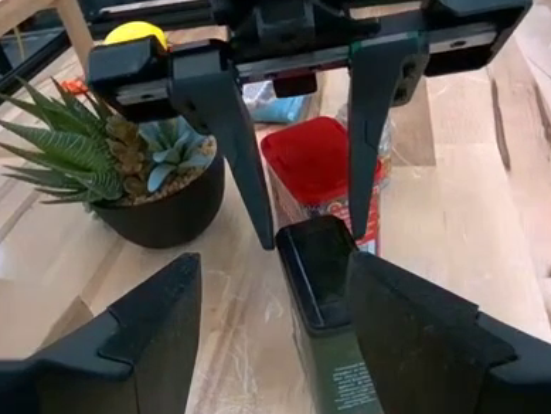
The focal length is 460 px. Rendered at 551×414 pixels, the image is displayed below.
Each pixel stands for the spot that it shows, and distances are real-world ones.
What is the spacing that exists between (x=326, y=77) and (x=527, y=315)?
0.32 metres

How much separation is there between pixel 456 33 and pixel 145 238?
222mm

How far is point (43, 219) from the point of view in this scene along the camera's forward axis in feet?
1.26

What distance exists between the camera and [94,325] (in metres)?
0.07

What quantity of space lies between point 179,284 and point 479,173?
0.31 metres

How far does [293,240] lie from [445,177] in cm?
19.0

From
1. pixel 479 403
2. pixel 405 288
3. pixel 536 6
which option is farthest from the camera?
pixel 536 6

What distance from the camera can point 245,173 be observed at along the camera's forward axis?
19.8 cm

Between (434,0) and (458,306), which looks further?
(434,0)

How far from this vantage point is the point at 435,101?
0.43 metres

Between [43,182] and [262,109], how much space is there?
0.22 m

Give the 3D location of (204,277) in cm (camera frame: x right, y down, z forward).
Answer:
(-4.8, 4.7, 30.6)

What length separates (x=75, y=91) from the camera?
574 millimetres

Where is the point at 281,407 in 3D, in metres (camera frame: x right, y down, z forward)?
(0.002, 0.100, 0.233)

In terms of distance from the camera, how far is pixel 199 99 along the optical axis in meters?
0.19

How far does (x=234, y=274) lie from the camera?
304 mm

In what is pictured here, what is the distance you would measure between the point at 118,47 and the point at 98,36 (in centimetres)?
63.4

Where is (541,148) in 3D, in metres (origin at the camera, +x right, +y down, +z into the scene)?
(0.193, -0.043, 0.358)

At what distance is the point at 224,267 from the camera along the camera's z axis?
310 millimetres

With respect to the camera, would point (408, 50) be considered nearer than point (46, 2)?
Yes

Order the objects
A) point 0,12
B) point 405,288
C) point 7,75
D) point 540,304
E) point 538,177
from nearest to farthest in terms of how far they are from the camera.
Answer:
1. point 405,288
2. point 540,304
3. point 0,12
4. point 538,177
5. point 7,75

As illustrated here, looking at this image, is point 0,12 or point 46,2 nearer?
point 0,12

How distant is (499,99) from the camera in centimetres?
41.8
